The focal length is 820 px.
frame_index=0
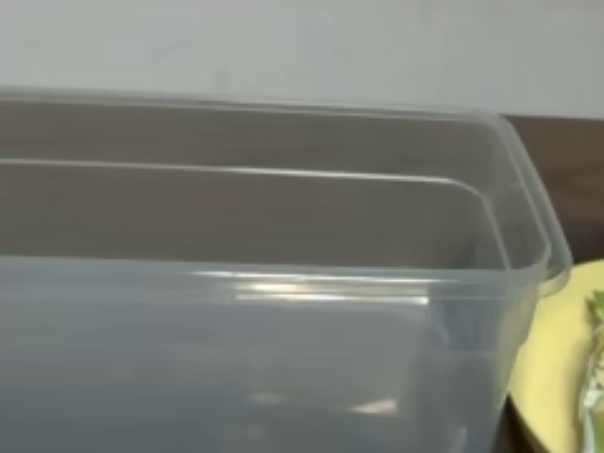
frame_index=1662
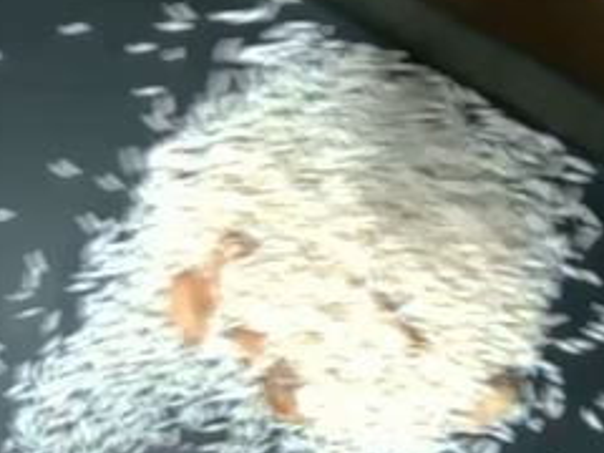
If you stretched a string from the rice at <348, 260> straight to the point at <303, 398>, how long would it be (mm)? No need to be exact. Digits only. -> 40
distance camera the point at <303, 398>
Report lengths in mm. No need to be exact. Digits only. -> 221
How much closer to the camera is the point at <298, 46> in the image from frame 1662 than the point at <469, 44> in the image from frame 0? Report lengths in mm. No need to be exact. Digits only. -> 373
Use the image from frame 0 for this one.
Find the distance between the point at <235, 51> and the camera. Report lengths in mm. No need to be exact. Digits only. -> 594
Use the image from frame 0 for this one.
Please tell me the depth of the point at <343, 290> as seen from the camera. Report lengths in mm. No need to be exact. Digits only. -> 245
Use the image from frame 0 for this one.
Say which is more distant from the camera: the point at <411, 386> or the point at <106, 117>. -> point at <106, 117>
